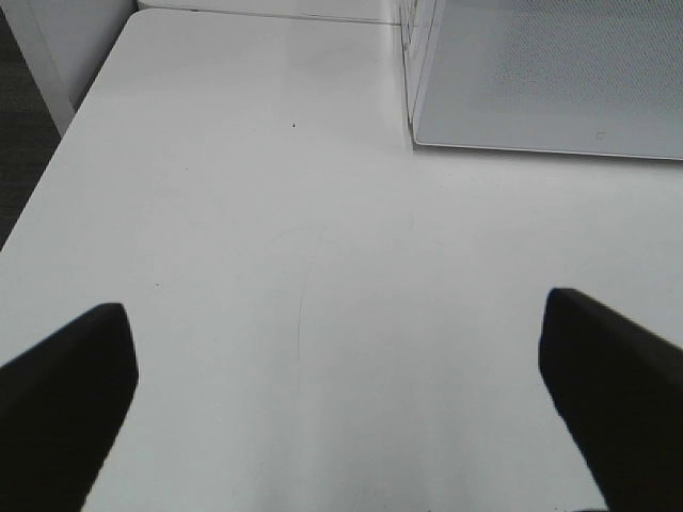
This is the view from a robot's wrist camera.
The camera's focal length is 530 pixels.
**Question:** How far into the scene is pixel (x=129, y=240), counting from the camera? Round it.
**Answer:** 0.44 metres

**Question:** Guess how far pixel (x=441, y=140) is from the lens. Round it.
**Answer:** 0.52 metres

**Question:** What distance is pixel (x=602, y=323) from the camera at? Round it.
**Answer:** 0.10 metres

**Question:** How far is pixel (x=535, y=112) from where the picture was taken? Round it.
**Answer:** 0.49 metres

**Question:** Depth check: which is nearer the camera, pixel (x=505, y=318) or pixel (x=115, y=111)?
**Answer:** pixel (x=505, y=318)

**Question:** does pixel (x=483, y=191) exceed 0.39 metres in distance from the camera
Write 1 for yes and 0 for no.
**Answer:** 1

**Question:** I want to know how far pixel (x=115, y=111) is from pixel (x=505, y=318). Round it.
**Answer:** 0.43 metres

